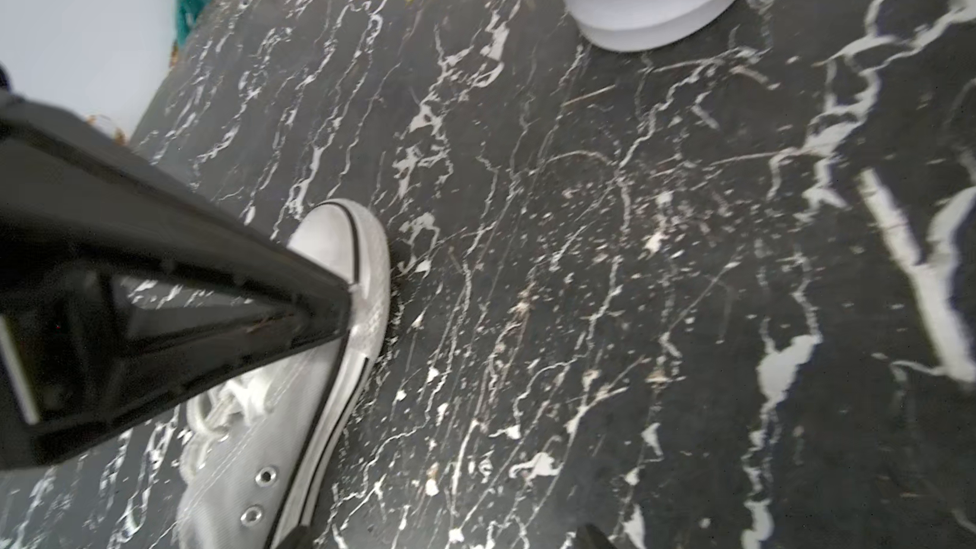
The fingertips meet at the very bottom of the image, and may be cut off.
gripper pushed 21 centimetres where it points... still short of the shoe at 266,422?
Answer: no
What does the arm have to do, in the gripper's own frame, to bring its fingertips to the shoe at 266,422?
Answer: left: 9.5 centimetres, down: 4.5 centimetres, forward: 9.4 centimetres
